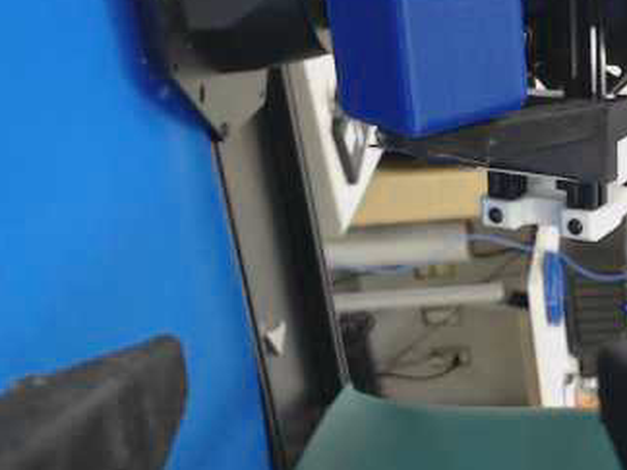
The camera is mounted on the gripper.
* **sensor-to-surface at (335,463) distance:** 0.899 meters.
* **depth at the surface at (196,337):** 0.754 meters.
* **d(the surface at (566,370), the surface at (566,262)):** 0.219 meters.
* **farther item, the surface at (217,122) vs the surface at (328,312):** The surface at (328,312).
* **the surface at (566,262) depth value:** 2.394 meters.
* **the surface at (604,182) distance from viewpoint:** 0.379 meters.
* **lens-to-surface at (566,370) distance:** 2.438 meters.
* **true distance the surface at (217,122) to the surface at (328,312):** 0.235 meters.
